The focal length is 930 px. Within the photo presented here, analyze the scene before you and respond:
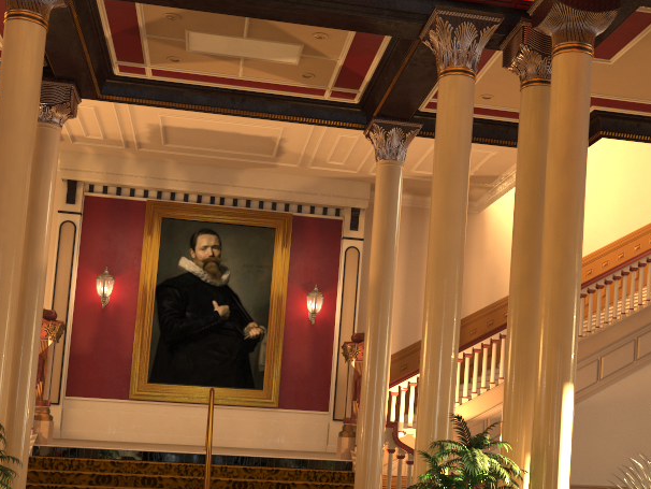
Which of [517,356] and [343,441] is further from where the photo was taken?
[343,441]

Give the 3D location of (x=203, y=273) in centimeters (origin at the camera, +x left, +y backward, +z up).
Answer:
(209, -1645, -52)

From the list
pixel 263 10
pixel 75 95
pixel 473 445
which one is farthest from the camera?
pixel 75 95

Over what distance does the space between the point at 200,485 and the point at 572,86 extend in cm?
660

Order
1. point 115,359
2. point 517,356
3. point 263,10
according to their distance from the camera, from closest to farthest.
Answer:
point 517,356 → point 263,10 → point 115,359

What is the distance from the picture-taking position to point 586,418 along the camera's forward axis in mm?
13262

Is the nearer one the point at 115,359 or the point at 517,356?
the point at 517,356

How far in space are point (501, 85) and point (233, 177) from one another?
6188 mm

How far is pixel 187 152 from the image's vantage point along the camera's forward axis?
15.7m

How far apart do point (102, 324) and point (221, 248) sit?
2.40m

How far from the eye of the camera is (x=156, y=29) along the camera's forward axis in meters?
10.7

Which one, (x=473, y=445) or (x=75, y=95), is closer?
(x=473, y=445)

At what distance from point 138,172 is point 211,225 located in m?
1.52

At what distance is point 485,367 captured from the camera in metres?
13.2

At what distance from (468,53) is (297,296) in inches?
325

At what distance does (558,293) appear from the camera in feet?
25.8

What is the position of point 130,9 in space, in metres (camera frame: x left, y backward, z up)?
(2.05, -10.27, 2.43)

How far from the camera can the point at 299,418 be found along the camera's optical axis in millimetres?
16210

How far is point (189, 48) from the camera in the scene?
1117cm

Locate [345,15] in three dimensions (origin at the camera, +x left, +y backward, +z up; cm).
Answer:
(-18, -929, 217)

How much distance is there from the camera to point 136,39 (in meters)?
11.0

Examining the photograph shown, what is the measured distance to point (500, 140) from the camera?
1283cm

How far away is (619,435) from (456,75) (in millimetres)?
6882
